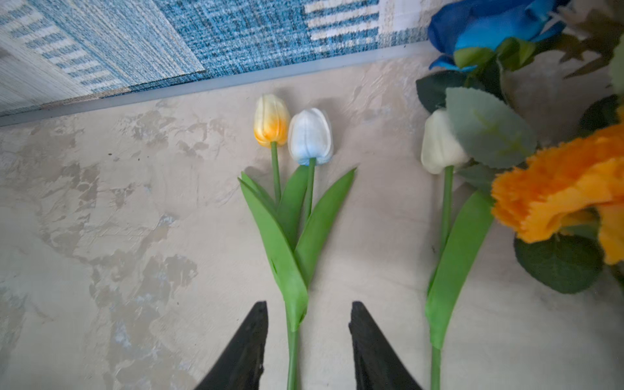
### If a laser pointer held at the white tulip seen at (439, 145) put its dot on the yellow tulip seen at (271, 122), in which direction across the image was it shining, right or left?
left

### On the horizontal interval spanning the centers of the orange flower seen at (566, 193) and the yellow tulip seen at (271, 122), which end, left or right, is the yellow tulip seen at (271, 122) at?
left

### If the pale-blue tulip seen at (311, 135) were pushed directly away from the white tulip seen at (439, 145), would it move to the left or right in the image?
left

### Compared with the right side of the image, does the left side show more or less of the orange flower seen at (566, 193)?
less

